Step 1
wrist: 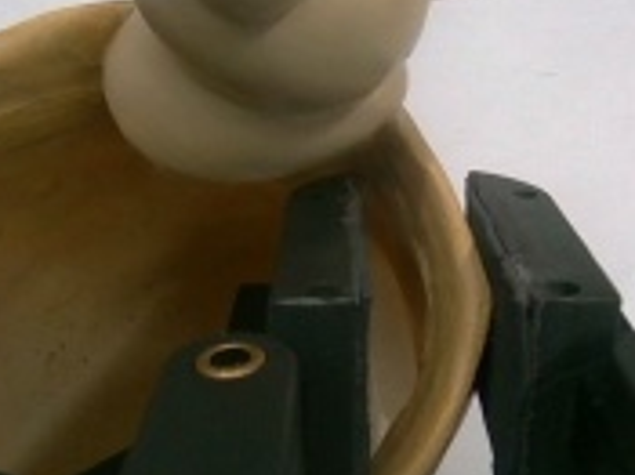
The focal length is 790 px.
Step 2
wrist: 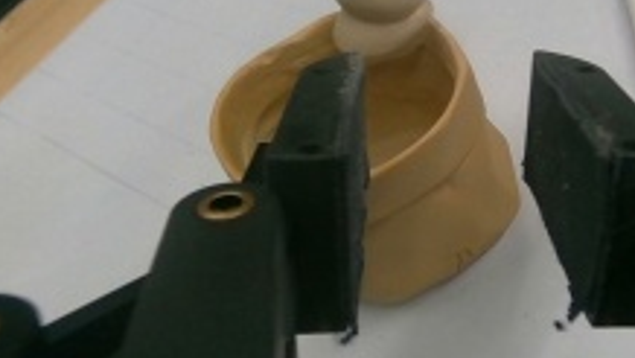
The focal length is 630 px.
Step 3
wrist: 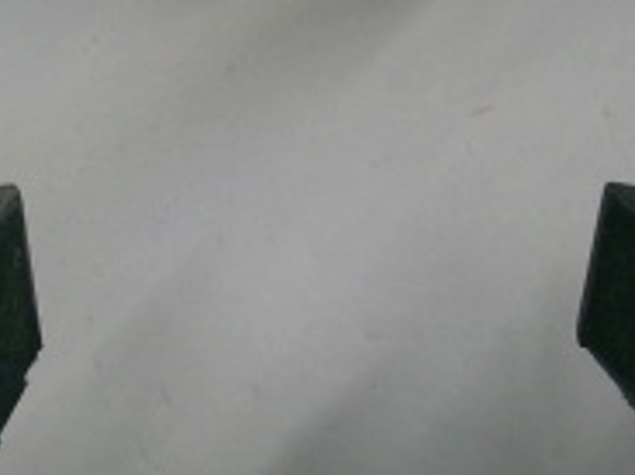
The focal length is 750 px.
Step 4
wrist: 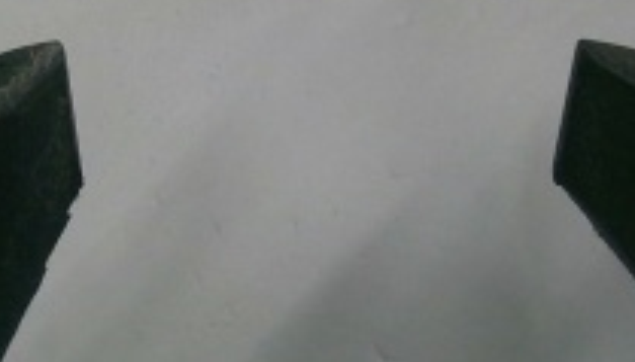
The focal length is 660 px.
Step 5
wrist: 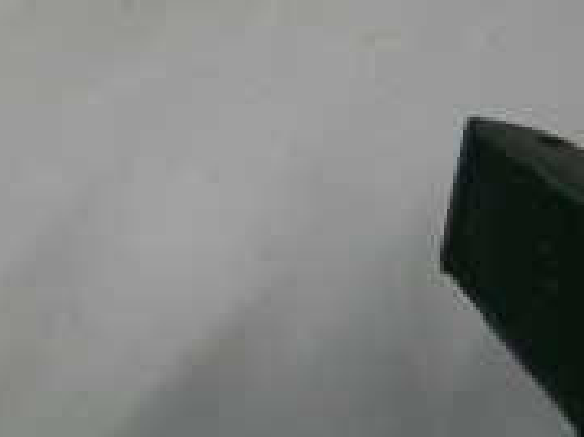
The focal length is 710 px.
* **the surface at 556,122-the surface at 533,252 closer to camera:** The surface at 533,252
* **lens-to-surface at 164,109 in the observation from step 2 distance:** 32.4 cm
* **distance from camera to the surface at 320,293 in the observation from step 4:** 12.8 cm
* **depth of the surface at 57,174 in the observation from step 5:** 15.2 cm
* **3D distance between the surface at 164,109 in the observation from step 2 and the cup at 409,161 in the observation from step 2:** 18.8 cm
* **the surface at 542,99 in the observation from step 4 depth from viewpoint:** 13.5 cm
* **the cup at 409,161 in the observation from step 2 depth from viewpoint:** 16.6 cm
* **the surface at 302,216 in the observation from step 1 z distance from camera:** 9.9 cm
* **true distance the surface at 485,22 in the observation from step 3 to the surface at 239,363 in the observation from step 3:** 9.6 cm
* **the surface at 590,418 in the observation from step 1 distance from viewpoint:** 8.0 cm
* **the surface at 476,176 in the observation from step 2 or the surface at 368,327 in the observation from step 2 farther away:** The surface at 368,327 in the observation from step 2
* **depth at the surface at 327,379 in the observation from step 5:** 12.0 cm
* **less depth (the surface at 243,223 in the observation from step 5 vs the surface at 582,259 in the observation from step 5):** The surface at 582,259 in the observation from step 5
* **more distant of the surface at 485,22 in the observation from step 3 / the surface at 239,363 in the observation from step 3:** The surface at 485,22 in the observation from step 3
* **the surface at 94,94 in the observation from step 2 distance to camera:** 34.8 cm
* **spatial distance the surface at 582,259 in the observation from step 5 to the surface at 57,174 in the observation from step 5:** 10.8 cm
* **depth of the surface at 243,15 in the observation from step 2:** 34.4 cm
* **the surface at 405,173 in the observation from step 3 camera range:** 15.3 cm
